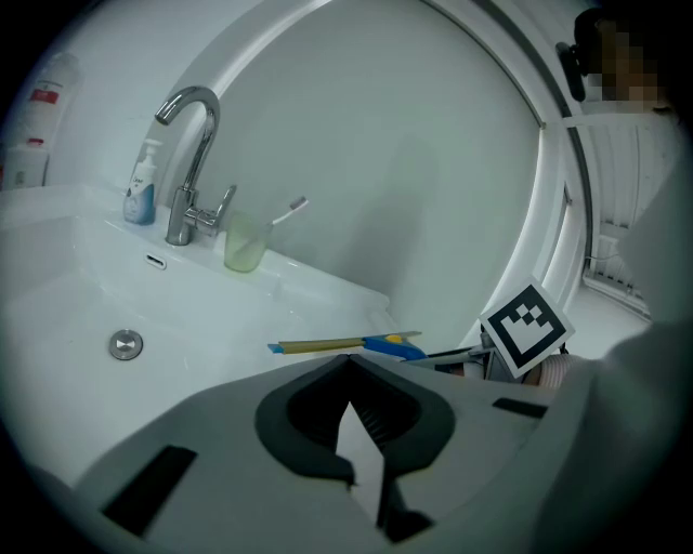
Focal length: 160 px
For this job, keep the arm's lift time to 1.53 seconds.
Query: Does pixel [403, 393] or pixel [291, 177] sit farther from the camera? Tell me briefly.
Result: Pixel [291, 177] lies farther out.
Query: How far from the camera would you say pixel [426, 197] is? Give it in m. Tell me briefly.
Result: 0.513 m or so.
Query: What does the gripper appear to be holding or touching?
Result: It appears to have a long, thin object with yellow and blue parts at its tip.
Query: what is distance of pixel [224, 358] to the camera
Give it in m. Tell me briefly.
Result: It's roughly 0.224 m from the lens.
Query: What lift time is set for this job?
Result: 1.53 seconds
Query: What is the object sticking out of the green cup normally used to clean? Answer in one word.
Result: Teeth
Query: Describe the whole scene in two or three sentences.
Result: The view looks over a white washbasin with a curved chrome tap, and a large round mirror is behind it. A pump bottle and a pale green cup stand along the back edge, with more bottles at the far left. A square black and white marker is on the right.
Query: Which is closer to where the photo was taken from, pixel [276, 150] or the spot at pixel [356, 344]? Tell me briefly.
Result: Looks like the spot at pixel [356, 344].
